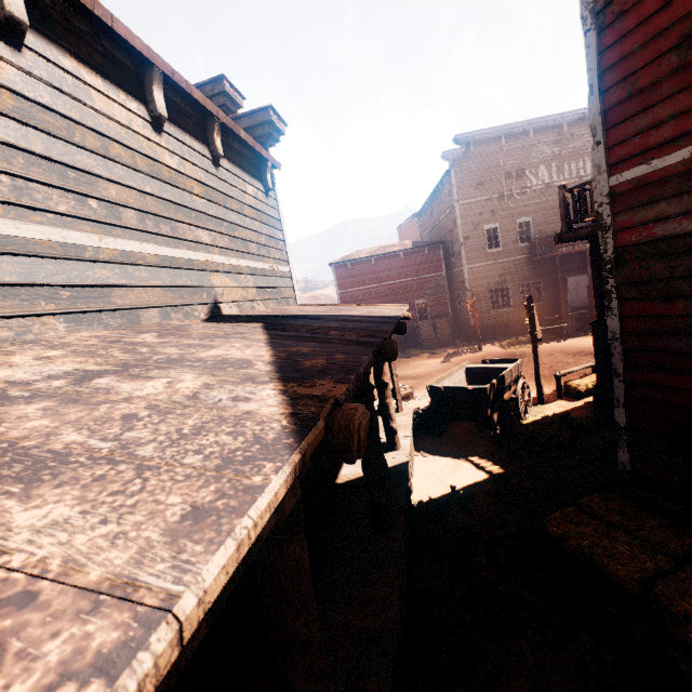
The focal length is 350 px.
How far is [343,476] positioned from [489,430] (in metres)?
5.10

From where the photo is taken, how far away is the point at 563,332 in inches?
734

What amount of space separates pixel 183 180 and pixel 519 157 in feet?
76.3

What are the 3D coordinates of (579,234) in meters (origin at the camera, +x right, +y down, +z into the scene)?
(5.26, -2.53, 7.82)

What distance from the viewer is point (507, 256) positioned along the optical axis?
22109 mm

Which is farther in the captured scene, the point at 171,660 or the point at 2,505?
the point at 2,505

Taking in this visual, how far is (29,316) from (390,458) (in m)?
5.80

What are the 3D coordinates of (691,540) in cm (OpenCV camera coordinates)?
(377, 212, 378)

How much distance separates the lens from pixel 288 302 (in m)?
7.13

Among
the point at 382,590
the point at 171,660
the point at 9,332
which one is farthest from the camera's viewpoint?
the point at 382,590

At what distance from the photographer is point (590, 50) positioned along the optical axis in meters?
4.15

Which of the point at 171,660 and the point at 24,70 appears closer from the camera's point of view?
the point at 171,660

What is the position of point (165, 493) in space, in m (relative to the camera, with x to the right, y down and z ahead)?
(-0.39, 0.32, 0.75)

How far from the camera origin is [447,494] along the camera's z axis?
22.9ft

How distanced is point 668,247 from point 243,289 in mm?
5445

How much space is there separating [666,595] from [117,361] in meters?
5.04

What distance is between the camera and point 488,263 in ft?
72.8

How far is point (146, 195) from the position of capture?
3707 millimetres

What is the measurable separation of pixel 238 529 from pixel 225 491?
13 centimetres

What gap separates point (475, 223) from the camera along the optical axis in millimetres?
21906

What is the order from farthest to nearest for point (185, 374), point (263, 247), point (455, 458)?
point (455, 458), point (263, 247), point (185, 374)

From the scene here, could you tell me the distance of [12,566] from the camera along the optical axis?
0.55 metres
